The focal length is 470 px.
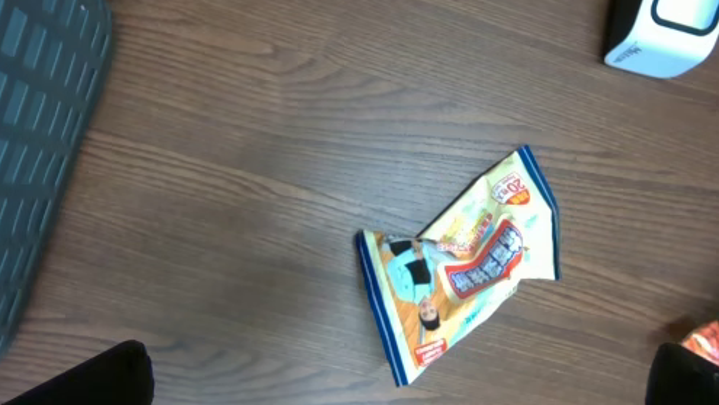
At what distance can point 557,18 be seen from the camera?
48.1 centimetres

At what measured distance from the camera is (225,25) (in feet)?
1.47

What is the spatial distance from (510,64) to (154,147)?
35.4 cm

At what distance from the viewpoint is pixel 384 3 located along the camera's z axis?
46.4 cm

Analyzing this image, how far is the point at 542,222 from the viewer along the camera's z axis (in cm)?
43.1

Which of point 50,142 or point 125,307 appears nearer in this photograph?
point 50,142

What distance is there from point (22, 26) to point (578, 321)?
1.693 ft

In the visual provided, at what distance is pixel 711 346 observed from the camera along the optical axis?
1.513 ft

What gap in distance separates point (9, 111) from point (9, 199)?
0.07 m

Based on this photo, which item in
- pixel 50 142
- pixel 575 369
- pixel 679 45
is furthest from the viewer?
pixel 575 369

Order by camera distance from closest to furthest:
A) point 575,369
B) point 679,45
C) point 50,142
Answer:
point 50,142
point 679,45
point 575,369

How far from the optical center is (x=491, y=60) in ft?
1.55

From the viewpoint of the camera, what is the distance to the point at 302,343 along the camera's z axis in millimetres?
445

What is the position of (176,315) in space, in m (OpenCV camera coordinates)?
(-0.163, 0.102, 0.435)

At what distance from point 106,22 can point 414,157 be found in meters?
0.29

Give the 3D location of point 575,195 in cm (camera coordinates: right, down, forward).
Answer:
(22.7, -0.8, 47.7)

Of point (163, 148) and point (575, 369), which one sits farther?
point (575, 369)

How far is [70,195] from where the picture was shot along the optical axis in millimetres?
430

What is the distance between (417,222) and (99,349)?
307 mm

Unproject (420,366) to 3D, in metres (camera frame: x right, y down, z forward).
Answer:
(0.051, 0.136, 0.389)

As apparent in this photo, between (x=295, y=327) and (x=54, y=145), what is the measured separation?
9.70 inches

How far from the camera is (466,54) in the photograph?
1.544 ft
